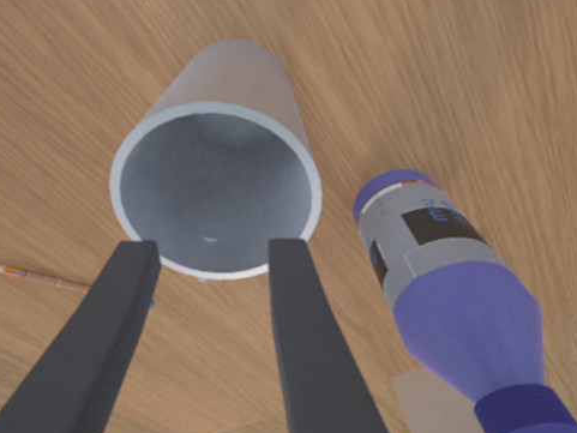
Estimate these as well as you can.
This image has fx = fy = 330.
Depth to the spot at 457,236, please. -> approx. 18.0 cm
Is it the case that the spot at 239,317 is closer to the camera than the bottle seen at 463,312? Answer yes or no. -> no
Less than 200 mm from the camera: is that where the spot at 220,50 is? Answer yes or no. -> yes
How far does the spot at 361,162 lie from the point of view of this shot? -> approx. 23.2 cm
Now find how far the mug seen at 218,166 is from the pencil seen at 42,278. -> approx. 20.1 cm
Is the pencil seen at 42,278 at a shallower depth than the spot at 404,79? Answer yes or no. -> no
